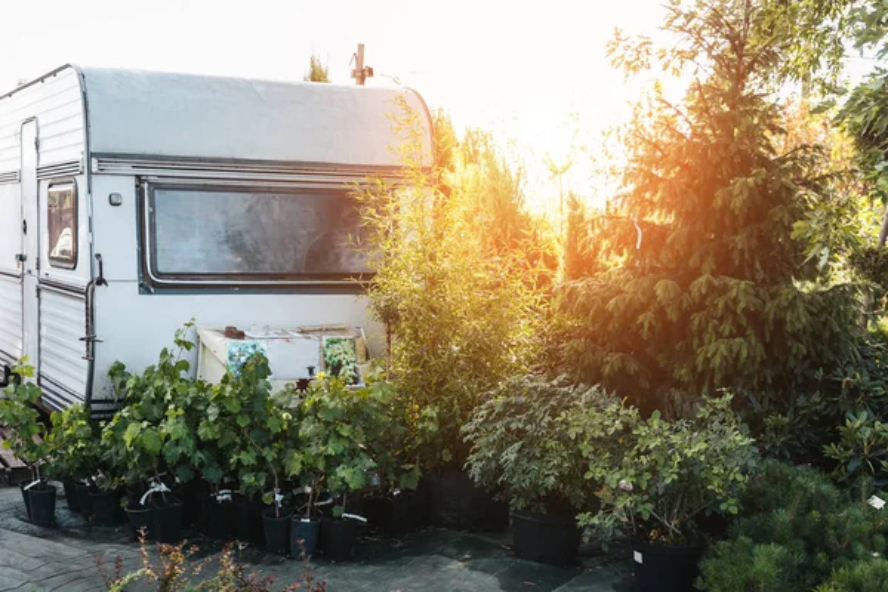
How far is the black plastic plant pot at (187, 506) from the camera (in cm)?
689.8
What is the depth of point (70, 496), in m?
7.277
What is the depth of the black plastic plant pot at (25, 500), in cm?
698.8
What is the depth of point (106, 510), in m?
6.941
